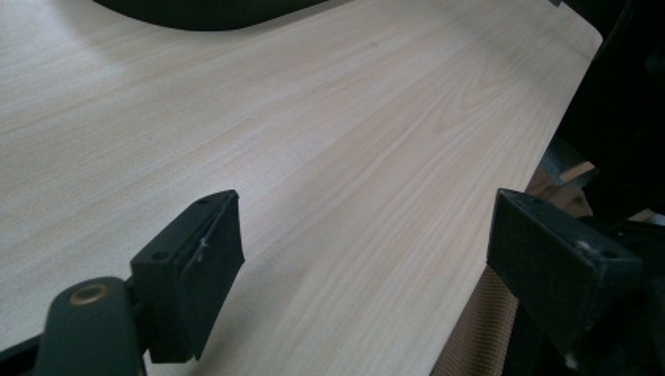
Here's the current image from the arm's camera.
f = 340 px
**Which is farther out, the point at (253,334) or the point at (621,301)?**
The point at (253,334).

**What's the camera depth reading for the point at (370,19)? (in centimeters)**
27.0 centimetres.

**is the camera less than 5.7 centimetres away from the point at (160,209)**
No.

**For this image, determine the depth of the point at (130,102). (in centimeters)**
15.9 centimetres.

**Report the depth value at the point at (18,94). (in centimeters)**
14.2 centimetres.

